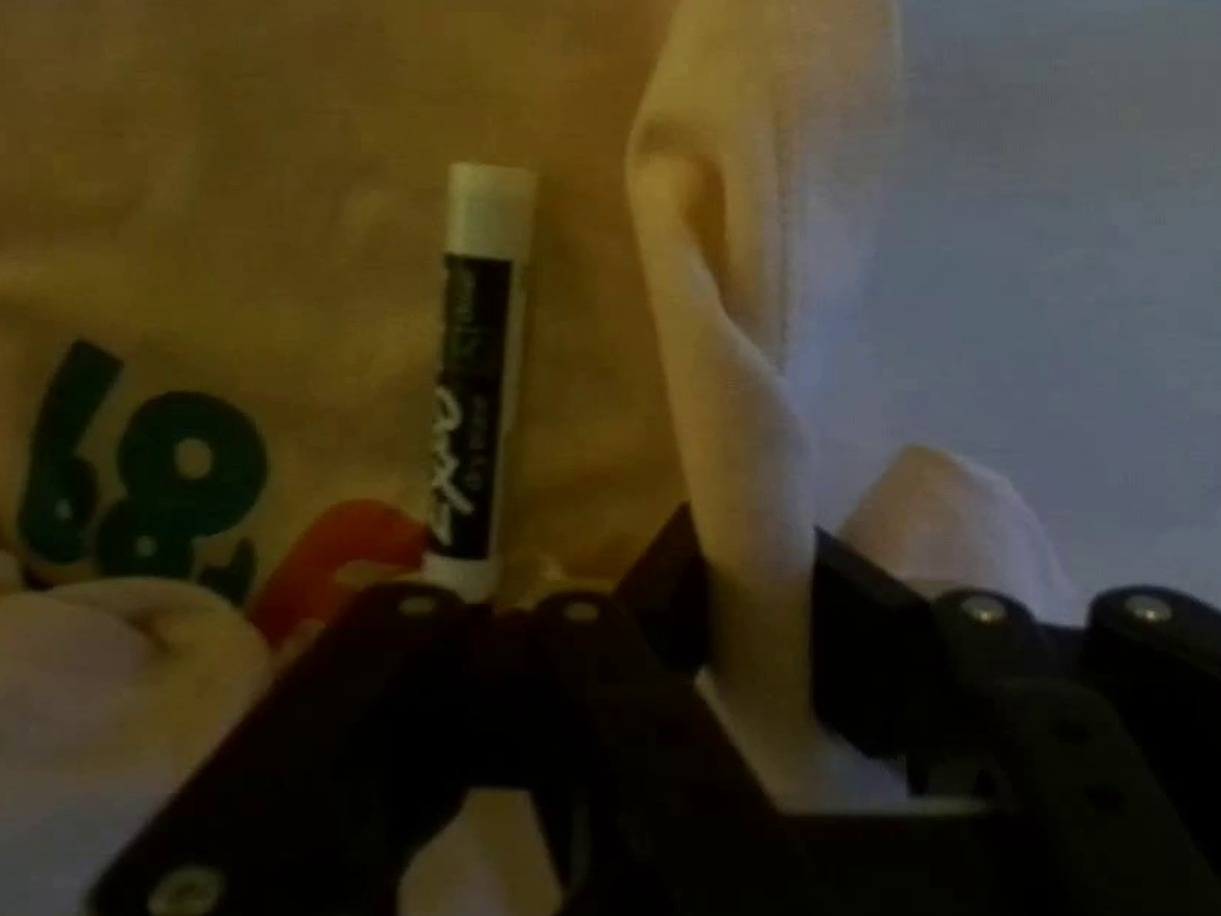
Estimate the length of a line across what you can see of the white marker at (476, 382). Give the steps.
True size ~ 1.6 cm
Opposite edges: (437, 380), (514, 385)
Size in the image = sqrt((514 - 437)**2 + (385 - 380)**2) = 77 px
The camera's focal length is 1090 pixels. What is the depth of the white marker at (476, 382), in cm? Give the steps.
Depth = focal length * true size / size in the image = 1090 * 1.6 / 77 = 22.6 cm
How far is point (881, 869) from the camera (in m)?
0.089
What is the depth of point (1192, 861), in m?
0.078
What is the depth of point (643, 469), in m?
0.238
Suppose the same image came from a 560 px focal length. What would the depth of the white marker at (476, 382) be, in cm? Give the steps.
Depth = focal length * true size / size in the image = 560 * 1.6 / 77 = 11.6 cm
